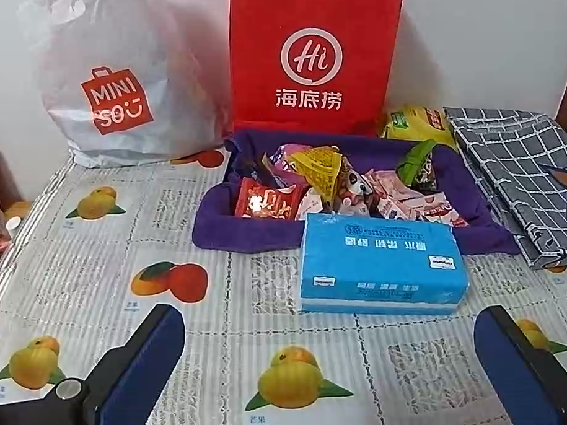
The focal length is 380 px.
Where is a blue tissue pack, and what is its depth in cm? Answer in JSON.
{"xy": [381, 266], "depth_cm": 33.4}
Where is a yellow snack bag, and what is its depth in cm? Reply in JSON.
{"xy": [417, 125], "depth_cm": 61.0}
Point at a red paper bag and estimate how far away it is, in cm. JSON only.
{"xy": [315, 52], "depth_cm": 49.4}
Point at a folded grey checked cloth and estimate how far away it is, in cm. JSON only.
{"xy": [541, 182], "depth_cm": 54.9}
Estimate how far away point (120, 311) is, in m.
0.323
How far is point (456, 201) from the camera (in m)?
0.501
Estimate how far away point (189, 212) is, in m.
0.451
